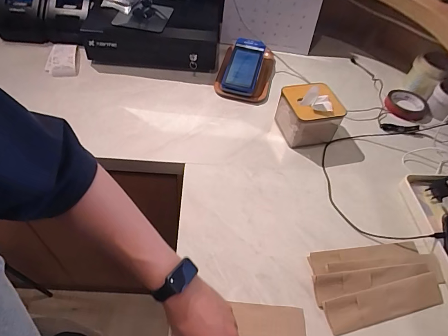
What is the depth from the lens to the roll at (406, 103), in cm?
80.8
